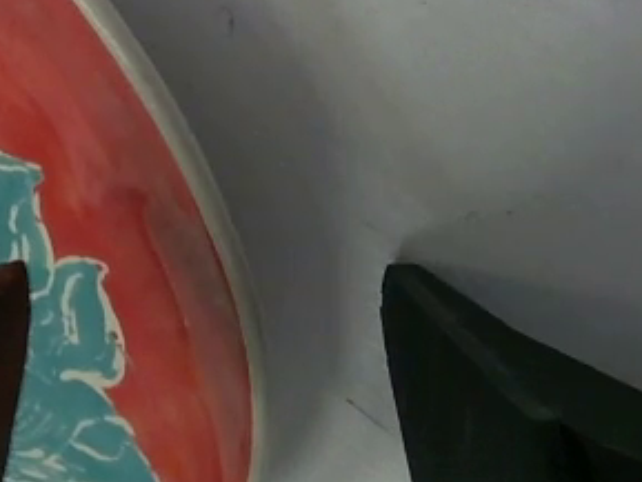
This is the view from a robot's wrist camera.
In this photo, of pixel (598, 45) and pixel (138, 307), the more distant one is pixel (138, 307).
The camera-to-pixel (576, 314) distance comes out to 0.143 metres.
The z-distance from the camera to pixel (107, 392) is 0.199 metres.
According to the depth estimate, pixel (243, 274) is 0.136 metres from the camera.
